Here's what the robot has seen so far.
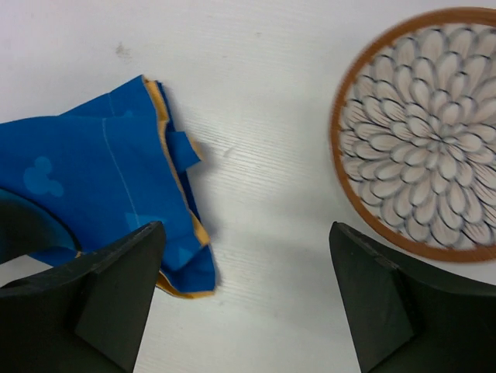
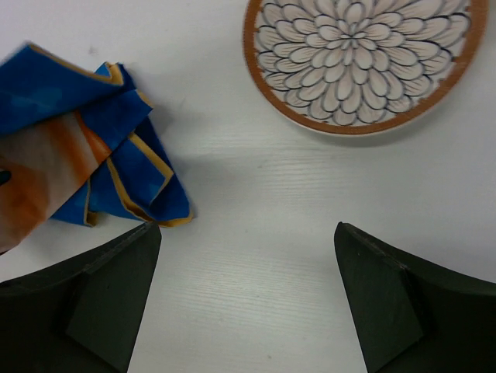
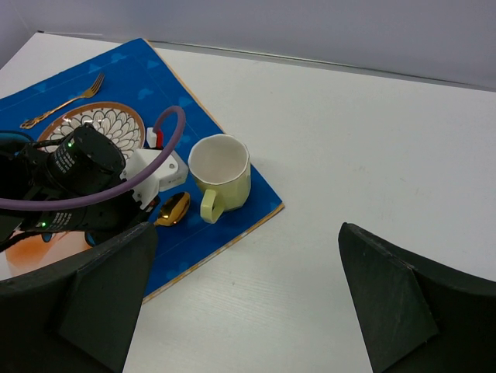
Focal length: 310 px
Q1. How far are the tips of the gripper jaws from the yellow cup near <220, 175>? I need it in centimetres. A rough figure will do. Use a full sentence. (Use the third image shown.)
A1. The distance separating the yellow cup near <220, 175> from the fingertips is 33 cm.

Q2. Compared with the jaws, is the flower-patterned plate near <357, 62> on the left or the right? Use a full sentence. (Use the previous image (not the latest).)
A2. For alignment with the flower-patterned plate near <357, 62>, the direction of travel is right.

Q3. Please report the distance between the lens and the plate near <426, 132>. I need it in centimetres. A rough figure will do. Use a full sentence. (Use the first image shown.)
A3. Along the camera's viewing axis, the plate near <426, 132> is 27 cm out.

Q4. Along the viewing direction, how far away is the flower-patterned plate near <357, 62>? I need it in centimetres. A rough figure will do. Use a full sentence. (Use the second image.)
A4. In camera coordinates, the flower-patterned plate near <357, 62> has a depth of 29 cm.

